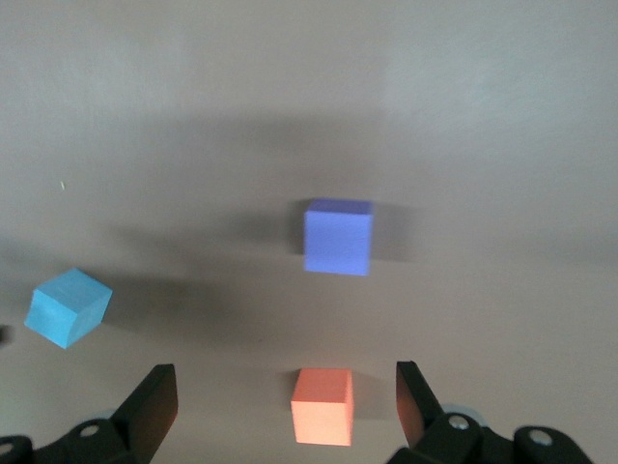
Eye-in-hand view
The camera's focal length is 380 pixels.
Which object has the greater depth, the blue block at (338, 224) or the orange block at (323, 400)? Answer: the orange block
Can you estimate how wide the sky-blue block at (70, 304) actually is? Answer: 90 mm
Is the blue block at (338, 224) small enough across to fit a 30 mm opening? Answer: no
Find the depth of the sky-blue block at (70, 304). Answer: 442 mm
